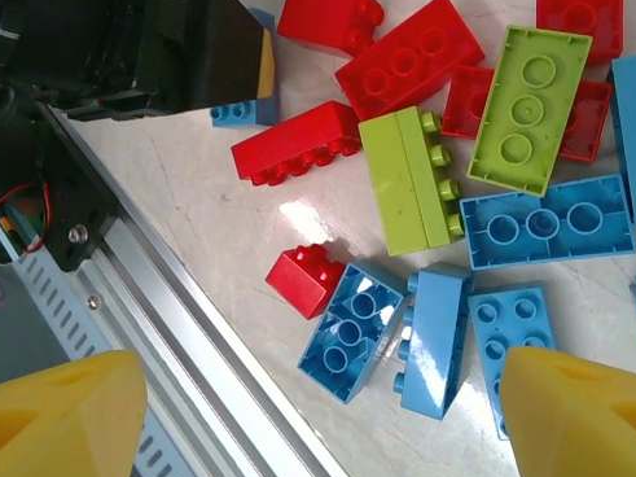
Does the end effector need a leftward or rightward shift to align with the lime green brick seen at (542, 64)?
right
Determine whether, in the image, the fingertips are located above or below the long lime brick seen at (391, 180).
below
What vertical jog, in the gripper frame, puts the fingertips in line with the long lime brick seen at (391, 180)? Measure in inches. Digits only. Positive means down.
1.1
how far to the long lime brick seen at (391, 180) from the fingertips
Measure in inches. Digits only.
5.8
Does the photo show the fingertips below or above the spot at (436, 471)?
above
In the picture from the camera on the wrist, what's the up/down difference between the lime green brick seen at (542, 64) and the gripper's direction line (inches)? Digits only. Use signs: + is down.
-1.0
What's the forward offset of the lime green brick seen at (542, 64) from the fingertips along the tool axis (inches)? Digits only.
5.4
